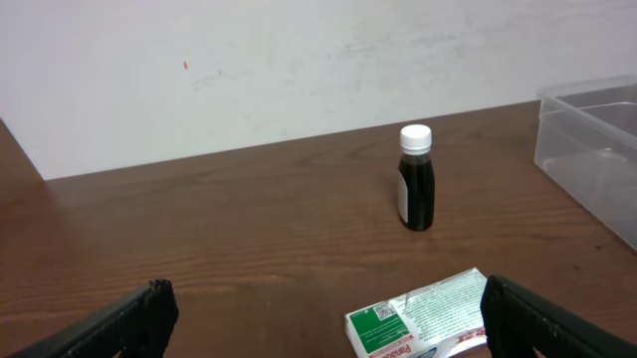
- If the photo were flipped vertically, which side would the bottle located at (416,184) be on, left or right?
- right
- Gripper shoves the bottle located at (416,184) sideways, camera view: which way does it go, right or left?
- right
